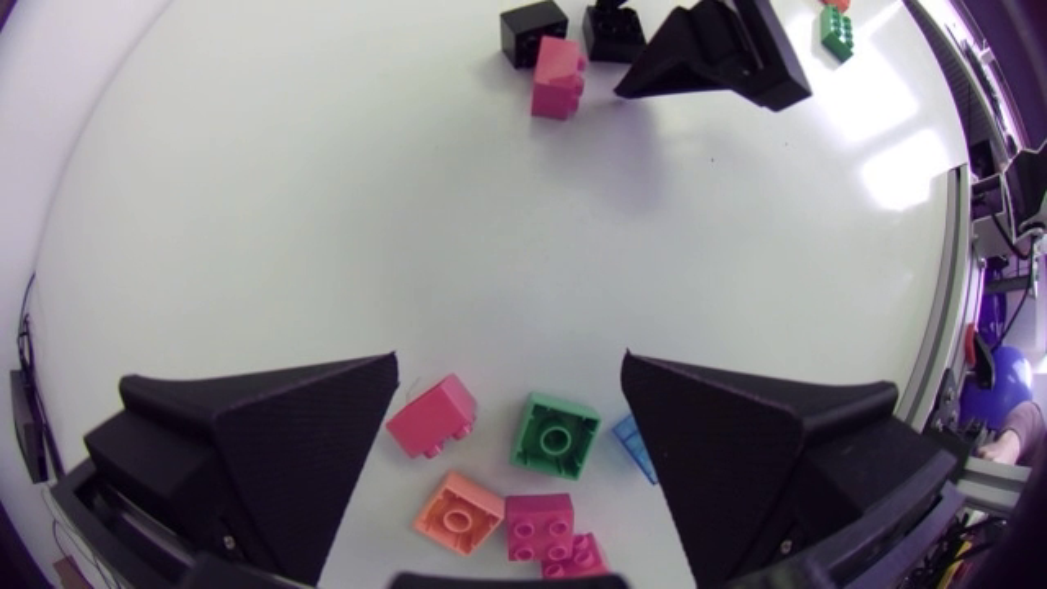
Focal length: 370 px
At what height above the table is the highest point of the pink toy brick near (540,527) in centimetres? 2.3
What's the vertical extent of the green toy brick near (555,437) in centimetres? 2.5
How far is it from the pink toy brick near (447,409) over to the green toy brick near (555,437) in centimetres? 5.1
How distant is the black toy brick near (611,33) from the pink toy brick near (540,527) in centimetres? 25.3
